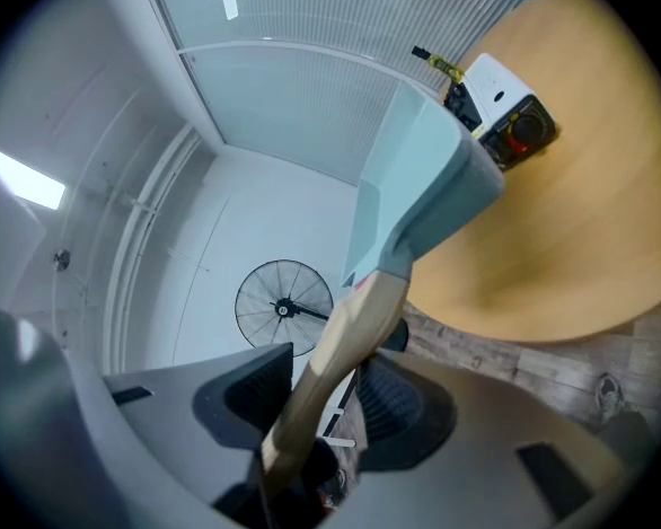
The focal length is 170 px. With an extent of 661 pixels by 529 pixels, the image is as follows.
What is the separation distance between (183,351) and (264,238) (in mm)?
1779

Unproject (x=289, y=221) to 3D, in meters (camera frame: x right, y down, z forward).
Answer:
(-0.416, -0.435, 1.658)

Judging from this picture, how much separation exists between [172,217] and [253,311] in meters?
1.68

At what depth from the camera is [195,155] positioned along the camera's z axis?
1.51m

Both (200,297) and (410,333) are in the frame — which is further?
(200,297)

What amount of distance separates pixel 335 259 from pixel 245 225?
40.91 inches

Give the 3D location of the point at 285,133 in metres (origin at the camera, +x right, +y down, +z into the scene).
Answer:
(-0.356, -1.074, 1.151)

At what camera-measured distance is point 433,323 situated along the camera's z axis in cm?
108.7

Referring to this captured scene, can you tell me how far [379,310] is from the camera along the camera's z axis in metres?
0.08

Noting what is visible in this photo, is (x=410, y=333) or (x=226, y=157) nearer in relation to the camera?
(x=410, y=333)

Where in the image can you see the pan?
(424, 174)

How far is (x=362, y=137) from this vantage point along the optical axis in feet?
3.22

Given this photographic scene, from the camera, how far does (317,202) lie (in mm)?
1647

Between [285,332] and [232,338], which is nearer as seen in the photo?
[285,332]

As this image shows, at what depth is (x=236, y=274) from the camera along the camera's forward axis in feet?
5.39

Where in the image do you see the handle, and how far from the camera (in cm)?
(338, 362), 8.3 cm

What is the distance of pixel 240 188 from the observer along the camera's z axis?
1695mm

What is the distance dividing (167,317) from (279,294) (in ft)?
5.48

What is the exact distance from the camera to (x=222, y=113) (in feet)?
3.33
